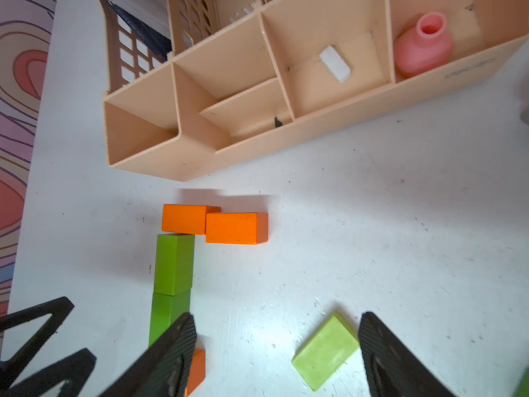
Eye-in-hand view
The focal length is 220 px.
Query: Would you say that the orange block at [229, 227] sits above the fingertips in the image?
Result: Yes.
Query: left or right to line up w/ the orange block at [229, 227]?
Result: For the orange block at [229, 227], it's left.
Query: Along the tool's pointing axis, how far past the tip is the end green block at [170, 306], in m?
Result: 0.103 m along the approach axis.
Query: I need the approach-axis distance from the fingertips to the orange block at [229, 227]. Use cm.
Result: Something like 12.5 cm.
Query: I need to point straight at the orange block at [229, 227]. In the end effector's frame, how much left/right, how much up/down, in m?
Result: It's 0.054 m to the left and 0.038 m down.
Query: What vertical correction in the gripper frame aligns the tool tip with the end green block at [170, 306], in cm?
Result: It's 11.8 cm down in the gripper's frame.
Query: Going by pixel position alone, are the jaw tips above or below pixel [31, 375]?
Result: In the image, the jaw tips are above pixel [31, 375].
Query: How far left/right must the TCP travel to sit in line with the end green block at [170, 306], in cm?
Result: Maybe 12.2 cm to the left.
